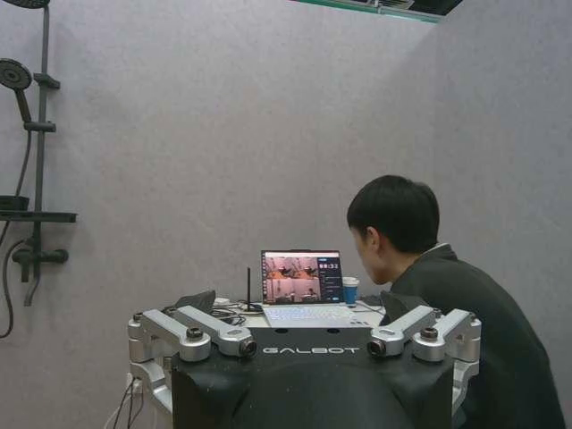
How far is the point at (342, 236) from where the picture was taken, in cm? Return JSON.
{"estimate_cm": 168}
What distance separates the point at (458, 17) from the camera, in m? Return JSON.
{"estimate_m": 1.62}
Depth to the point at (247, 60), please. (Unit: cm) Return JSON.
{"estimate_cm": 160}
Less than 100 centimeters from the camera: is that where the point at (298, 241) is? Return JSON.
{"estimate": false}
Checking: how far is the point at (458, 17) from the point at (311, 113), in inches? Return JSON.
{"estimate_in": 32}
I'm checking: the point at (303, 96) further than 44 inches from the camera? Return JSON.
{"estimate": true}
